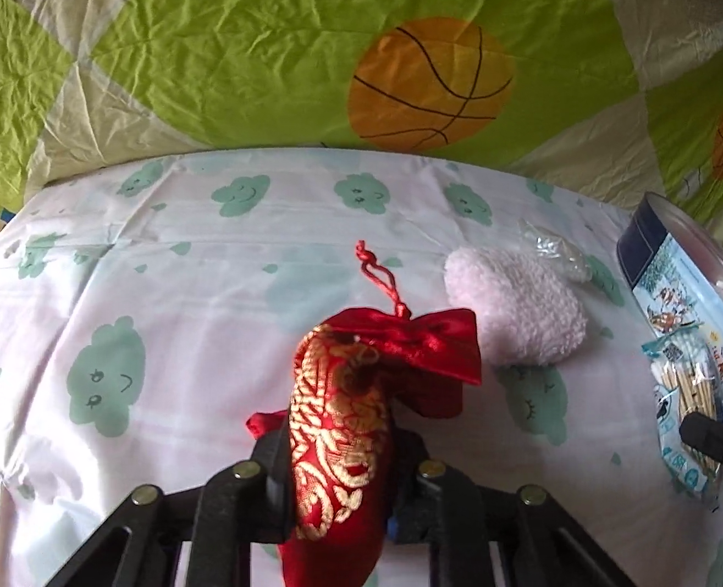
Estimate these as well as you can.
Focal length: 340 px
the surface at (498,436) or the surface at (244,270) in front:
surface at (498,436)
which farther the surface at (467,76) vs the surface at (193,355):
surface at (467,76)
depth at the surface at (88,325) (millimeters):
140
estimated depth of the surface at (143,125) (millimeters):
240
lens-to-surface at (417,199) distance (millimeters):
266
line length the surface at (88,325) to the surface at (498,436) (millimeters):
216
